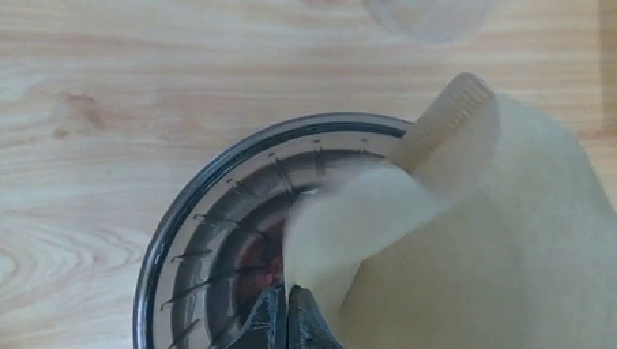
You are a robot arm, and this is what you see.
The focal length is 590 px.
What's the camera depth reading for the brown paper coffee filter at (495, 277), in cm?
14.7 centimeters
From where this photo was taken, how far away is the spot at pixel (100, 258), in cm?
33.5 centimeters
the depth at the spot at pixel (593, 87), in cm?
38.8 centimeters
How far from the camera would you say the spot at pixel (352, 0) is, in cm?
36.4 centimeters
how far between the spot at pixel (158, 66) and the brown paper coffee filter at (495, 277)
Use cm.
25.5 centimeters
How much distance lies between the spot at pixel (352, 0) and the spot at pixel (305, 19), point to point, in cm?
3.1 centimeters
